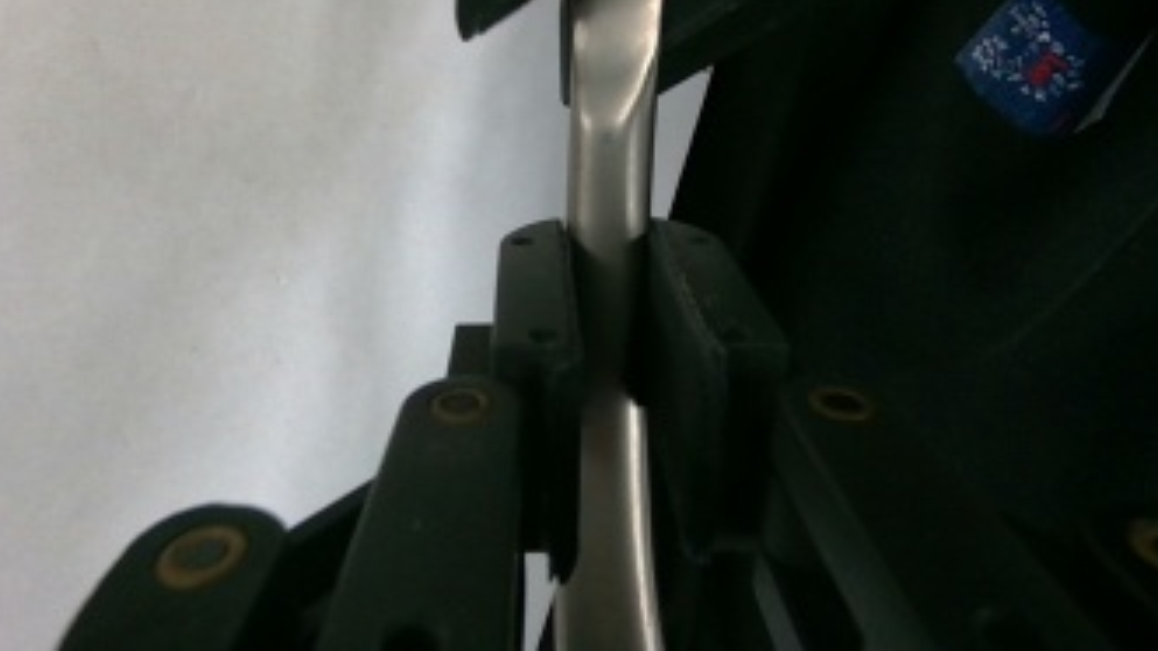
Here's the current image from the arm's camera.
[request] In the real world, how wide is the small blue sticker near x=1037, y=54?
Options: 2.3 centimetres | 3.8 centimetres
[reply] 3.8 centimetres
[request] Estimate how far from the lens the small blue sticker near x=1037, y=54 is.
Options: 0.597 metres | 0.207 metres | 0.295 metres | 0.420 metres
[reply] 0.207 metres
